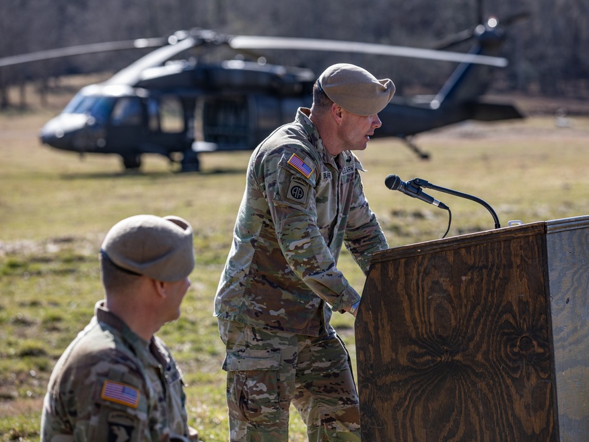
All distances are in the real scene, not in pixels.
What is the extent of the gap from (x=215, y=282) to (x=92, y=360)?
597 inches

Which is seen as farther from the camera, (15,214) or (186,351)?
(15,214)

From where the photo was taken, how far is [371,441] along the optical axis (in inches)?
217

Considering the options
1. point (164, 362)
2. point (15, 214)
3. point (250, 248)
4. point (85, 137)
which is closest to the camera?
point (164, 362)

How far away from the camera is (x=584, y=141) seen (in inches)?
2700

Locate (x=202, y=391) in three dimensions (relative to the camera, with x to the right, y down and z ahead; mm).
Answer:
(-686, 1269, 11553)

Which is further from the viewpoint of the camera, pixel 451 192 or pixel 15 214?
pixel 15 214

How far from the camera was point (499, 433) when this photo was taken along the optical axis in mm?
5158

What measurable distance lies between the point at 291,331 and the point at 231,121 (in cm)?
4038

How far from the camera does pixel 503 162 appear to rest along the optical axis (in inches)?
2030

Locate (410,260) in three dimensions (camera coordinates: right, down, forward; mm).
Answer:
(397, 134, 5290)

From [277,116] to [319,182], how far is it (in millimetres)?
38591

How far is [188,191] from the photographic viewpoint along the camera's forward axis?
36554 millimetres

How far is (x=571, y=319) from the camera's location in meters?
5.24

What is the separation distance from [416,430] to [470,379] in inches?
11.5

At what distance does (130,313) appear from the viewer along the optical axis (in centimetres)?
408

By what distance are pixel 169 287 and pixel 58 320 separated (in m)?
11.9

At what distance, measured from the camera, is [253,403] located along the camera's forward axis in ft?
20.0

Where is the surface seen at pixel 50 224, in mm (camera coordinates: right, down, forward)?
(-4384, 67, 27976)

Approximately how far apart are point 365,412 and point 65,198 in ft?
100

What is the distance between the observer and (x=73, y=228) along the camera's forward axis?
27.0 meters

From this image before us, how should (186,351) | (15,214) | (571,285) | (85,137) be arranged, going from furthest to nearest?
1. (85,137)
2. (15,214)
3. (186,351)
4. (571,285)

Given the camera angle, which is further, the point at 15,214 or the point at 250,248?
the point at 15,214
